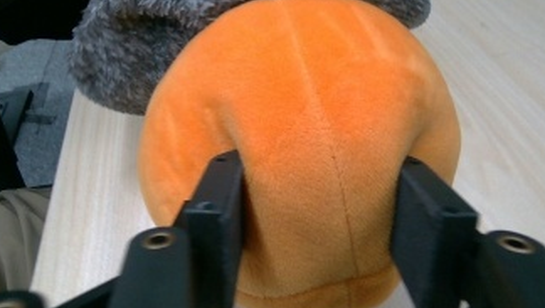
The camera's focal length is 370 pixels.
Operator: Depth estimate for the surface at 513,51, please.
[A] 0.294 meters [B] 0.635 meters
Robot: [A] 0.294 meters
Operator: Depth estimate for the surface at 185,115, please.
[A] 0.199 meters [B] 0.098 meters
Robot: [B] 0.098 meters
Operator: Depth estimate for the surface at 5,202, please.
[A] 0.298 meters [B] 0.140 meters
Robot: [A] 0.298 meters
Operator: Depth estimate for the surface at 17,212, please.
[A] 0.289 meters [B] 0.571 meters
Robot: [A] 0.289 meters
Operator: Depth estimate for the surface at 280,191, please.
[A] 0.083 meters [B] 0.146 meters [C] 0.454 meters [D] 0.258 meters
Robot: [A] 0.083 meters
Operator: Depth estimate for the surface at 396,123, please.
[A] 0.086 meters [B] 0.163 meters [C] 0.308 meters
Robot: [A] 0.086 meters
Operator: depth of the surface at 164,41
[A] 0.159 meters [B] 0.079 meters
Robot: [A] 0.159 meters
